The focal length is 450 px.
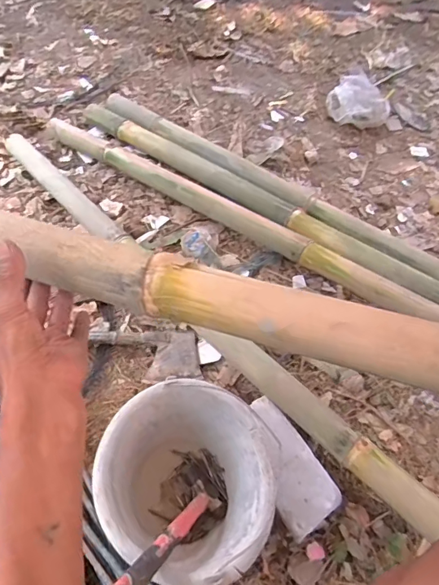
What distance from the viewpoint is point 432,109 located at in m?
1.41

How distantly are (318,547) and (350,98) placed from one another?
1.18 m

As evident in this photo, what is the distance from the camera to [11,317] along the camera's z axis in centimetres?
37.0

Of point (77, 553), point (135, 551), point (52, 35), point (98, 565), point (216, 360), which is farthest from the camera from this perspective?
point (52, 35)

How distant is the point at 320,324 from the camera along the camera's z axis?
0.35 metres

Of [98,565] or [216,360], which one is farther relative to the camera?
[216,360]

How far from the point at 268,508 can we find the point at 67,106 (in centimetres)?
133.2

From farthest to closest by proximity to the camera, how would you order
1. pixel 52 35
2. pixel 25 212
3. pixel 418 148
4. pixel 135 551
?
pixel 52 35 → pixel 418 148 → pixel 25 212 → pixel 135 551

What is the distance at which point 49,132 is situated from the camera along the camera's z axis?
133.7 cm

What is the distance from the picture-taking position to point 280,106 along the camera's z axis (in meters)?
1.42

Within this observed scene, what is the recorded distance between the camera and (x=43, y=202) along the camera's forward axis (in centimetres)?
117.7

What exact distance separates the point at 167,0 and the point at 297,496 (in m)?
1.89

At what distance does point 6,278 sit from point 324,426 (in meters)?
0.55

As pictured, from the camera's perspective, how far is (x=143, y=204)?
3.862 feet

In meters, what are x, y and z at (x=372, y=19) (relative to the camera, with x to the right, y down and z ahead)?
(0.576, -1.027, 1.700)

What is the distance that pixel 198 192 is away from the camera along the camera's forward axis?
108.5 centimetres

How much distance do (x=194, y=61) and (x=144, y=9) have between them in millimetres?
436

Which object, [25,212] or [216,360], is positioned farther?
[25,212]

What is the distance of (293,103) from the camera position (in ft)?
4.68

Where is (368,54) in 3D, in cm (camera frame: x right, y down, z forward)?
(51.2, -81.9, 155.8)

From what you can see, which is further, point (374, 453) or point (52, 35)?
point (52, 35)

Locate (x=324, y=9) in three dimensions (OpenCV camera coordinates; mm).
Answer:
(398, -1075, 1718)

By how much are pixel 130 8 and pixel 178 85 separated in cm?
56.9
